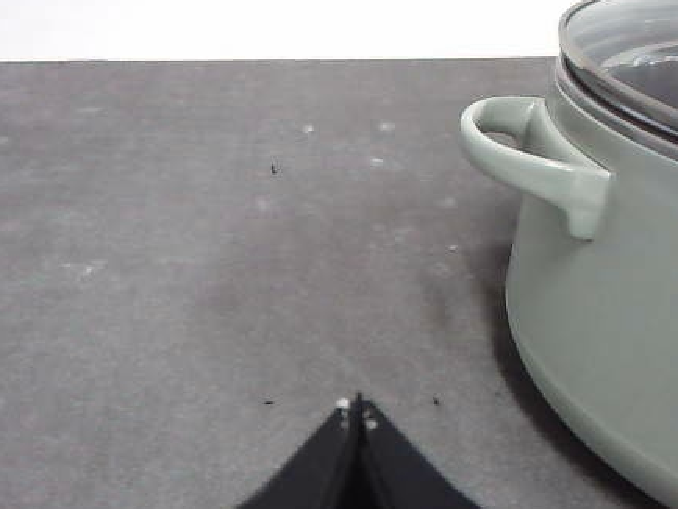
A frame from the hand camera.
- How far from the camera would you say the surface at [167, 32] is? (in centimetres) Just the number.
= 72.5
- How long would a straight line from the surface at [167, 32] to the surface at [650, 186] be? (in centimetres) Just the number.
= 61.6
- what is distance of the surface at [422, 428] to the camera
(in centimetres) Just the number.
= 29.1
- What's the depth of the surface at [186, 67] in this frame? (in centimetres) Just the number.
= 71.3
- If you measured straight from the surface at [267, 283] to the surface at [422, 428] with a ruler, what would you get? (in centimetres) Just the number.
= 13.2
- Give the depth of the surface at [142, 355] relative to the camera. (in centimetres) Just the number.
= 33.1
